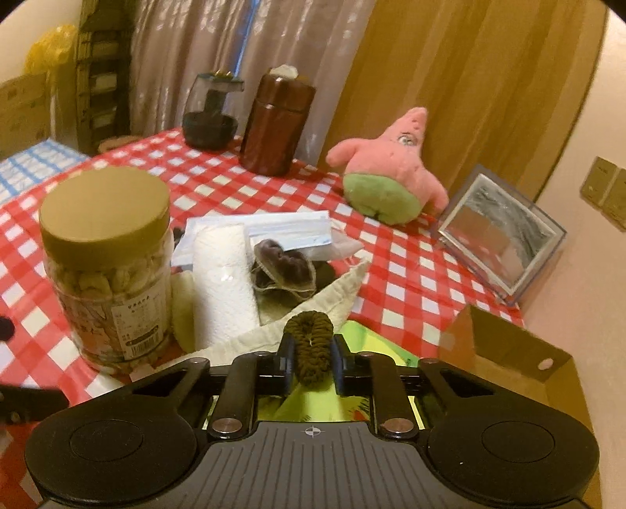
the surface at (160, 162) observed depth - 0.47 metres
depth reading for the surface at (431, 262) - 0.47 metres
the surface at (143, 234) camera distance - 0.14 metres
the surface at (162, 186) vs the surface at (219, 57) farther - The surface at (219, 57)
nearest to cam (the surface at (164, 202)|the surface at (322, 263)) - The surface at (164, 202)
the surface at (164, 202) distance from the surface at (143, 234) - 0.03 metres
